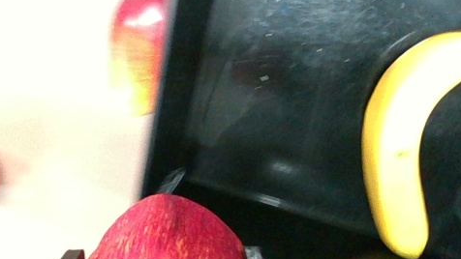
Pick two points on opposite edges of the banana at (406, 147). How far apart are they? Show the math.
Physical size ≈ 16.8 cm
Opposite edges: (377, 229), (448, 32)
Size in the image = √((448 - 377)² + (229 - 32)²) = 209 px
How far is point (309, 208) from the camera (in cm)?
35.0
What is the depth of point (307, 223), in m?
0.34
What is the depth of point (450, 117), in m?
0.30
